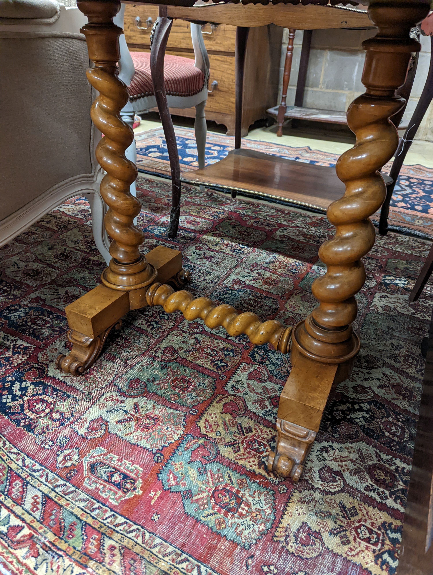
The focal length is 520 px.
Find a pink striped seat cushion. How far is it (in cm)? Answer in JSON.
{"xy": [172, 76], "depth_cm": 303.4}
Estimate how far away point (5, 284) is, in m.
2.518
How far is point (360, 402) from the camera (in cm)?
196.9
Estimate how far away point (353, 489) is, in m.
1.715
